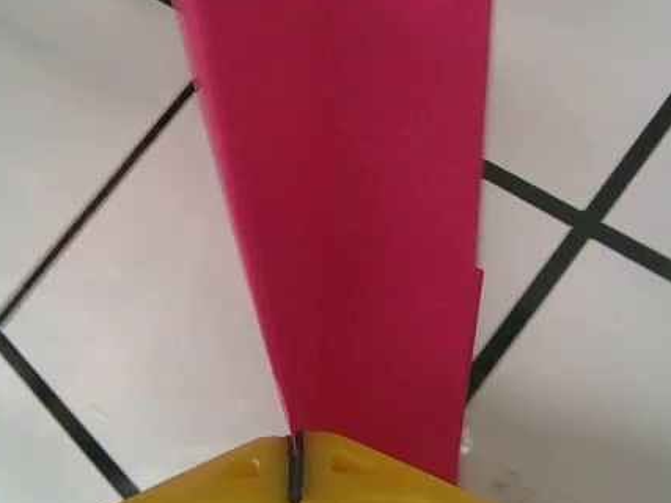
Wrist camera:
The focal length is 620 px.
1. Check which of the spot at (167, 494) and the spot at (113, 264) is farther from the camera. Format: JSON
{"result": "spot at (113, 264)"}
2. Given 30 cm, is the spot at (363, 167) nearer the camera than that? Format: JSON
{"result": true}
3. Judging by depth only, is the spot at (280, 47) nearer to the viewer than the spot at (552, 412)? Format: JSON
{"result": false}
4. If I'm looking through this camera, how far away is the spot at (659, 88), in cm? Roughly is fine. Format: JSON
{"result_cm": 13}
5. How far is the spot at (498, 381) from where the picture was taken, in cm? Roughly is fine. Format: JSON
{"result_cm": 12}
6. In the actual world, the spot at (498, 381) is how far from the spot at (167, 494), in cm? Roughly is fine. Format: JSON
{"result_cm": 7}
